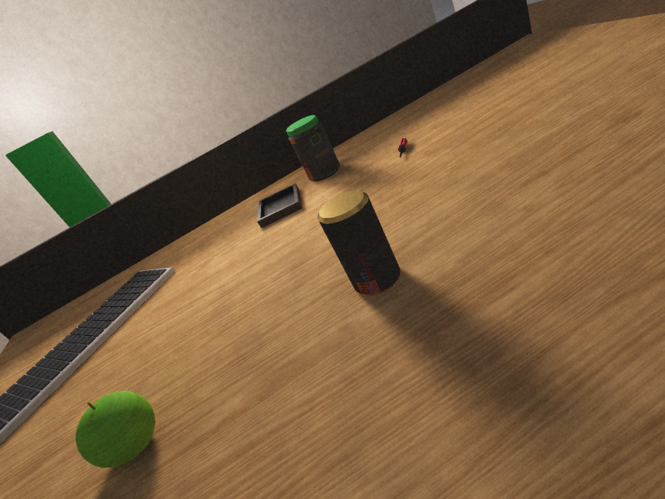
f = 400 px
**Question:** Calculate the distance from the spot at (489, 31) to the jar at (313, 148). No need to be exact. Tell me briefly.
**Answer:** Estimated: 69cm.

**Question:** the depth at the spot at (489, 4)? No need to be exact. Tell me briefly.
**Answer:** I'd estimate 113cm.

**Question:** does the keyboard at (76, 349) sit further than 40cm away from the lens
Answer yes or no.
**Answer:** yes

